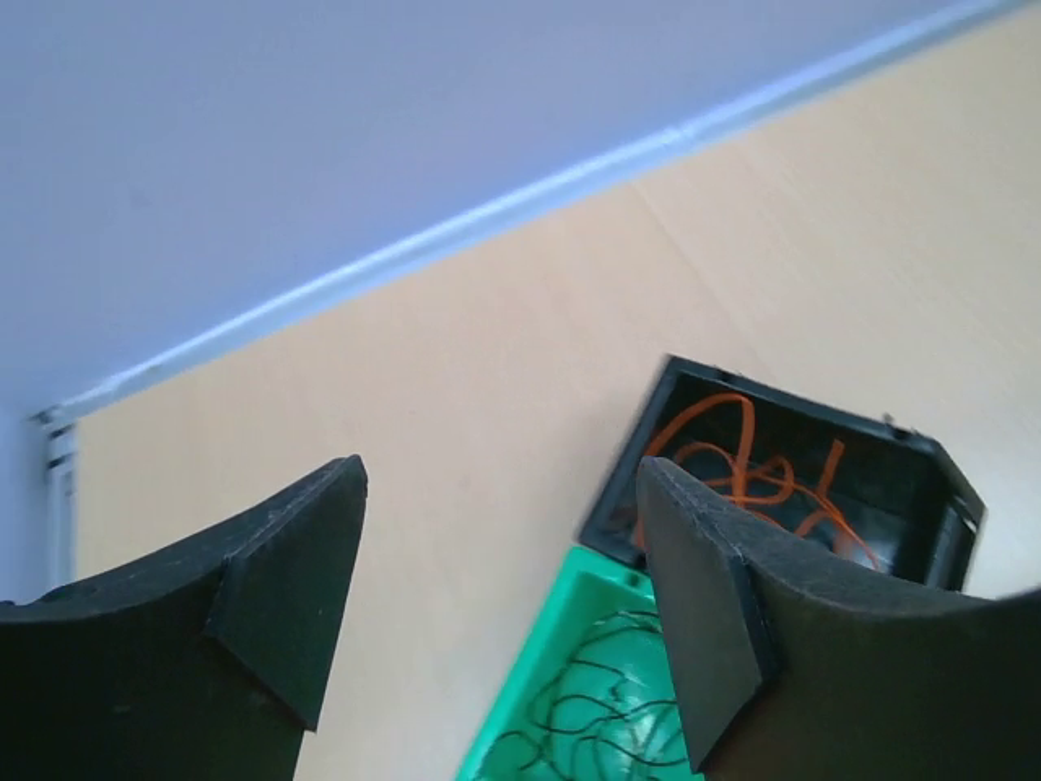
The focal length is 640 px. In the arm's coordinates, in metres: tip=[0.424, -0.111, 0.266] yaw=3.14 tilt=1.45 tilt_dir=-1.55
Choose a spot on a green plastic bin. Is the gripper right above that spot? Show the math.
Green plastic bin: pixel (583, 708)
Where the gripper would land: (604, 659)
Error right in the picture: about -0.014 m
Error up in the picture: about -0.025 m
Picture right, in the arm's axes = (cos(yaw), sin(yaw)) = (cos(3.14), sin(3.14)) = (-1.000, 0.002)
Picture up, in the arm's axes = (-sin(yaw), cos(yaw)) = (-0.002, -1.000)
Move = error right * picture right + error up * picture up = -0.014 * (-1.000, 0.002) + (-0.025) * (-0.002, -1.000) = (0.014, 0.025) m
Target = tip + move = (0.424, -0.111) + (0.014, 0.025) = (0.438, -0.086) m
Length of the move = sqrt(0.014^2 + 0.025^2) = 0.029 m
Lined up (within 0.02 m)? 0.029 >= 0.02, so no
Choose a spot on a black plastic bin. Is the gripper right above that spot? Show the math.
Black plastic bin: pixel (898, 488)
Where the gripper would land: (604, 659)
Error right in the picture: about 0.169 m
Error up in the picture: about 0.074 m
Picture right, in the arm's axes = (cos(yaw), sin(yaw)) = (cos(3.14), sin(3.14)) = (-1.000, 0.002)
Picture up, in the arm's axes = (-sin(yaw), cos(yaw)) = (-0.002, -1.000)
Move = error right * picture right + error up * picture up = 0.169 * (-1.000, 0.002) + 0.074 * (-0.002, -1.000) = (-0.169, -0.074) m
Target = tip + move = (0.424, -0.111) + (-0.169, -0.074) = (0.255, -0.185) m
Length of the move = sqrt((-0.169)^2 + (-0.074)^2) = 0.184 m
Lined up (within 0.02 m)? 0.184 >= 0.02, so no
